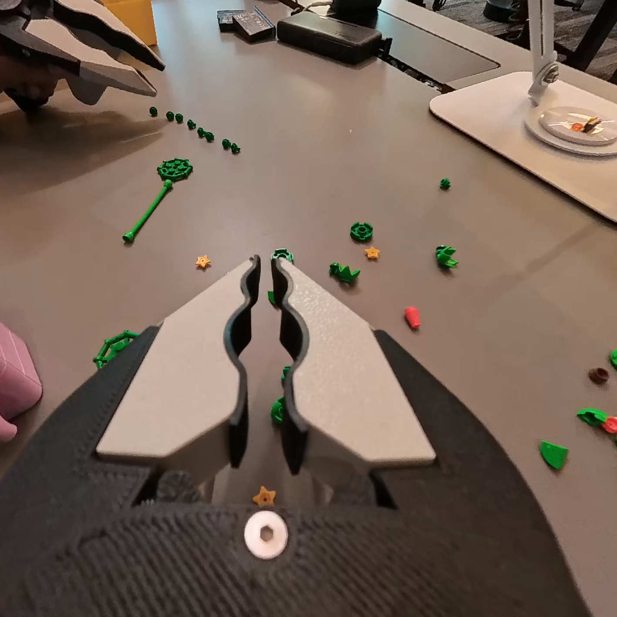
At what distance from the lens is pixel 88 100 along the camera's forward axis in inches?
11.83

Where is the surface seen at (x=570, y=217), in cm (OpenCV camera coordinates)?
(19.2, -7.0, 28.5)

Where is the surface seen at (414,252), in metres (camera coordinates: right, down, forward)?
(0.071, -0.041, 0.253)

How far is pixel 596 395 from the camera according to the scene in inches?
8.04

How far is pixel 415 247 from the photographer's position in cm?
25.6

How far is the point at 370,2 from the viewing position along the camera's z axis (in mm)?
522

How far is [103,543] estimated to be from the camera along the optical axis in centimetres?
4.7

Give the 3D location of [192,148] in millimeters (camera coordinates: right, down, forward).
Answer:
(-110, -150, 306)

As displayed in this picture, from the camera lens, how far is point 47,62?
0.25 metres

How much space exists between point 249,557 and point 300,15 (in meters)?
0.59

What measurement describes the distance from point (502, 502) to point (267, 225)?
0.23 m

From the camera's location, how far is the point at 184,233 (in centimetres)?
24.6

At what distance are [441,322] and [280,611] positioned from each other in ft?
0.65

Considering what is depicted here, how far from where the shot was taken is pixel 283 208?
269mm

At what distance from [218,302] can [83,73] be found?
0.999 ft

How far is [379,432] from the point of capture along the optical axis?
72mm
